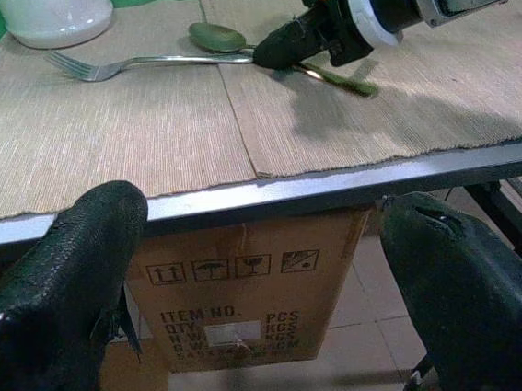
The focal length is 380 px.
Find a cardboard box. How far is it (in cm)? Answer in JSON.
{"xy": [237, 290], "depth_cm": 55.6}
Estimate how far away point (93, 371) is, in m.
0.07
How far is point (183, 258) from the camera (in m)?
0.48
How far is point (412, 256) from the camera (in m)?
0.08
